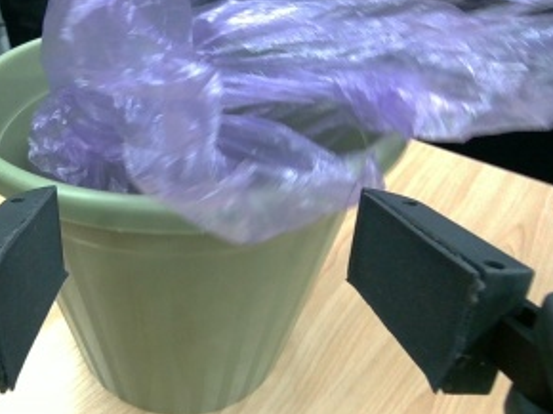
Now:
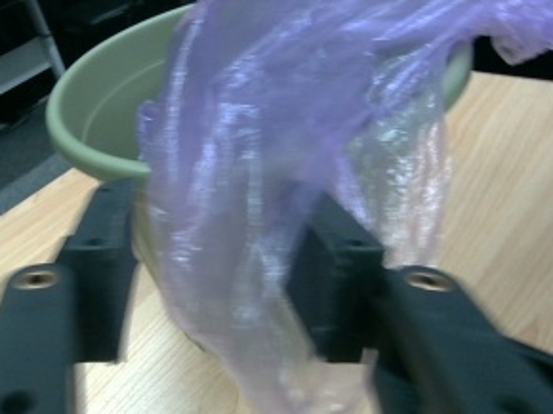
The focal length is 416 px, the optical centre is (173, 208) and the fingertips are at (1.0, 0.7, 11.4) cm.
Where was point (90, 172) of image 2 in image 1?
out of view
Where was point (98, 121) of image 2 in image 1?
[12, 128]
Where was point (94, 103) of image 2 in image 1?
[13, 108]
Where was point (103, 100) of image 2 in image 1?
[23, 106]
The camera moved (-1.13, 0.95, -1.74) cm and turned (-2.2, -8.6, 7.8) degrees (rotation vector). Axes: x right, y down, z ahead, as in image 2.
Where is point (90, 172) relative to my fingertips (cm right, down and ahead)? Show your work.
In image 1: out of view, so can't triangulate
Estimated depth ≈ 18.3 cm
Right of the camera = (x − centre x) × depth ÷ focal length = (90 − 173) × 18.3 ÷ 416 = -3.7 cm
Down from the camera = (y − centre y) × depth ÷ focal length = (172 − 208) × 18.3 ÷ 416 = -1.6 cm
Offset = (right, down, depth) − fingertips = (-3.7, -1.6, 18.3) − (1.0, 0.7, 11.4) = (-4.7, -2.3, 6.9) cm
Between the fingers? no
